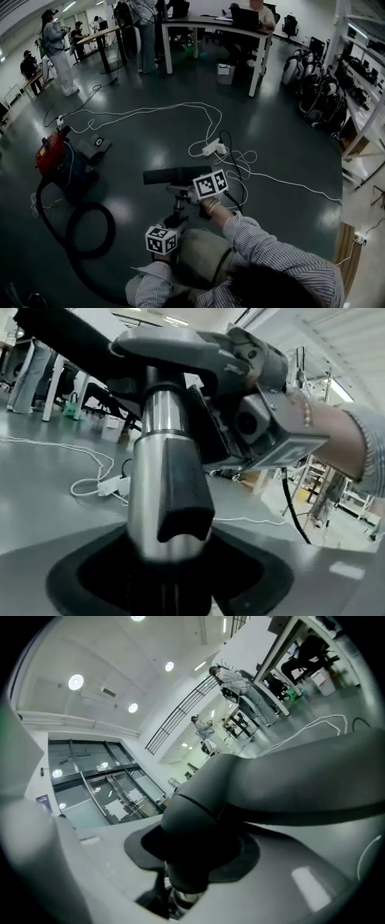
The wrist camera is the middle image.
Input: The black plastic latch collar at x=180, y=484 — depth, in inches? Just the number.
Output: 2.5
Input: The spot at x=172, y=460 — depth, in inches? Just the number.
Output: 2.7
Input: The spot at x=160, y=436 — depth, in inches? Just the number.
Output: 3.0
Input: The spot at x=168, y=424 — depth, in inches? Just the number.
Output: 3.2
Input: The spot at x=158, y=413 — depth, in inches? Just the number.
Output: 3.4
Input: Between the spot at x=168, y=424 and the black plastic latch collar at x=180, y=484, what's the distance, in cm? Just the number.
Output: 3.6
